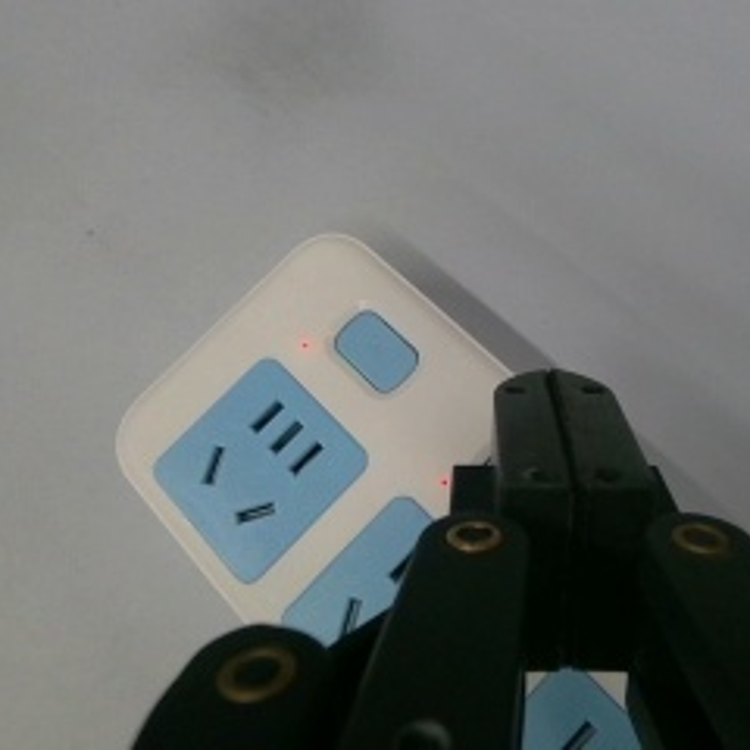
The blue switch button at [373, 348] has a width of 1.1 centimetres.
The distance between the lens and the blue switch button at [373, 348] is 14.0 centimetres.
